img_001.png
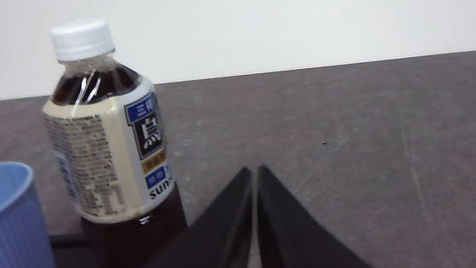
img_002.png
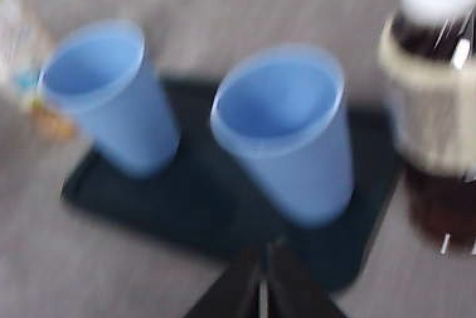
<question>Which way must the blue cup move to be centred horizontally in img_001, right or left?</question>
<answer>Right</answer>
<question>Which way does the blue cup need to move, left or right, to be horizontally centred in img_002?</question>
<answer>Right</answer>
